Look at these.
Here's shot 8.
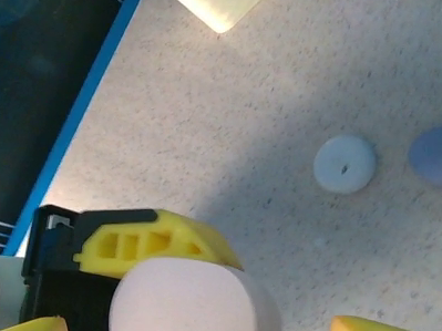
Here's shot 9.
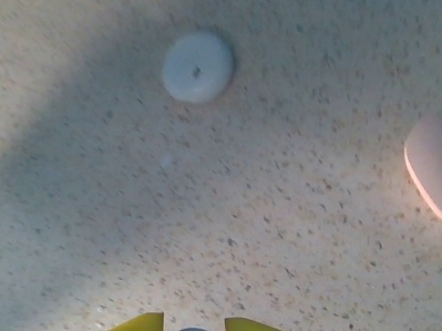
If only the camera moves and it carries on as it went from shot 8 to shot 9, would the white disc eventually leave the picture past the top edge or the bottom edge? the top edge
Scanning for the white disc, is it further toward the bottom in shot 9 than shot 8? no
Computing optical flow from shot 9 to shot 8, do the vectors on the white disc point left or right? right
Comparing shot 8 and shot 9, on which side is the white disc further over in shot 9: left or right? left
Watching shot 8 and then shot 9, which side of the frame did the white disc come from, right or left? right
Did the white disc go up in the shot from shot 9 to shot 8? no
